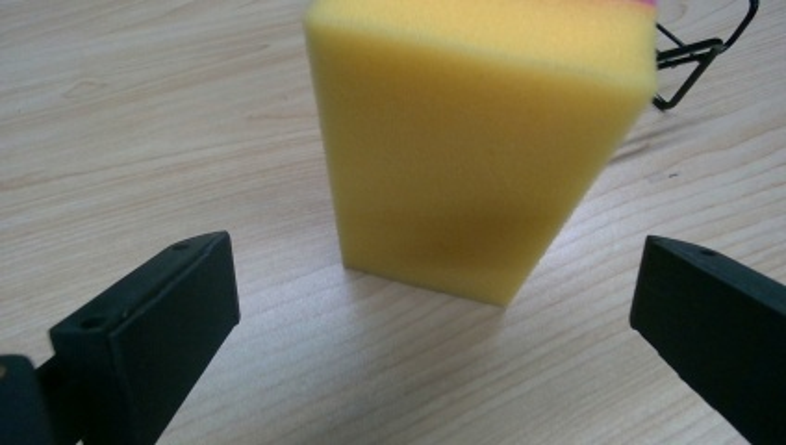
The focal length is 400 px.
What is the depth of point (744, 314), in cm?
6.7
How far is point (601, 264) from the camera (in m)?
0.176
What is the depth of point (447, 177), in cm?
10.6
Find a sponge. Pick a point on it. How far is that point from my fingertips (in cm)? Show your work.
Where the fingertips would meet: pixel (427, 249), depth ≈ 11.4 cm
Sponge: pixel (484, 97), depth ≈ 8.3 cm
Forward = object depth - fingertip depth = 8.3 - 11.4 = -3.1 cm
Right of the fingertips ≈ 0.9 cm
Down from the fingertips ≈ -3.3 cm
Total distance = sqrt(forward^2 + right^2 + down^2) = sqrt((-3.1)^2 + 0.9^2 + (-3.3)^2) = 4.6 cm
